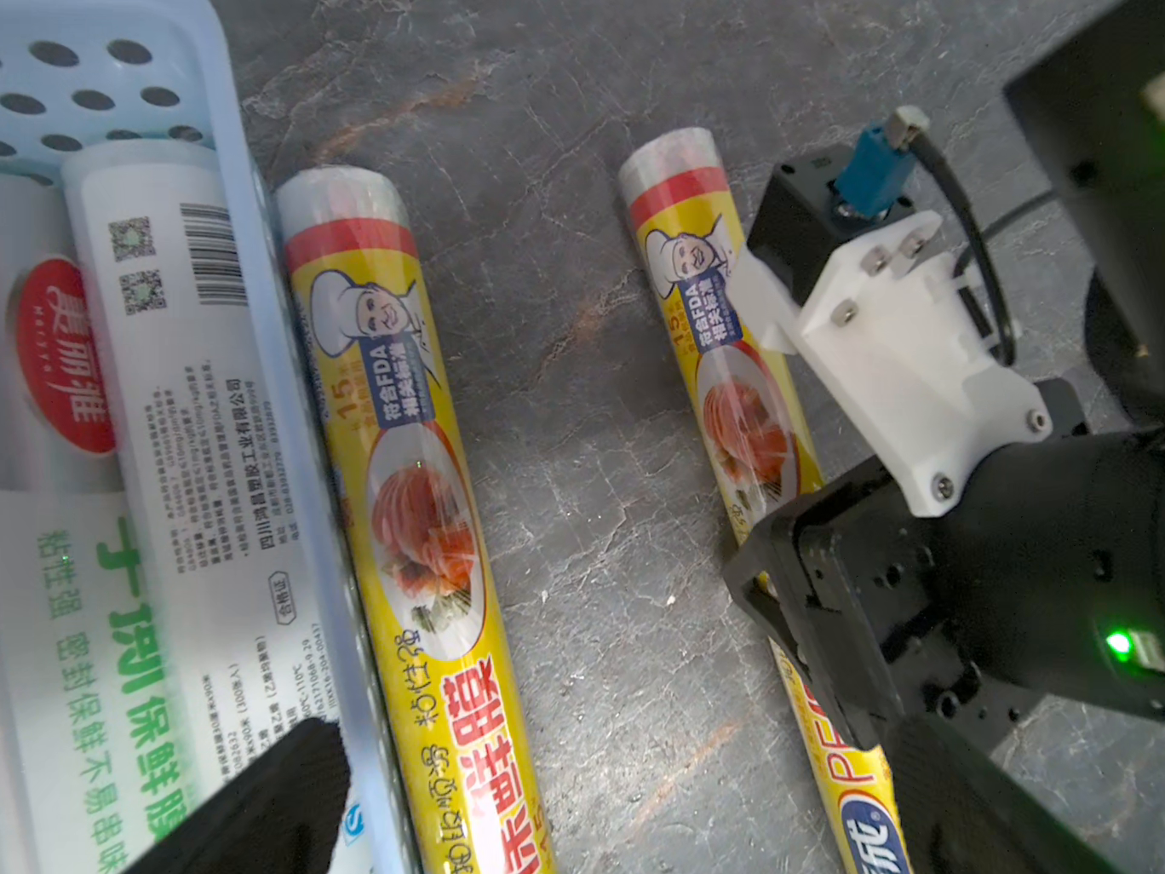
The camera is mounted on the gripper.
<question>Can u tell how long the red logo is
No need to be exact. Reply in plain English.</question>
<answer>It's 47 mm long.</answer>
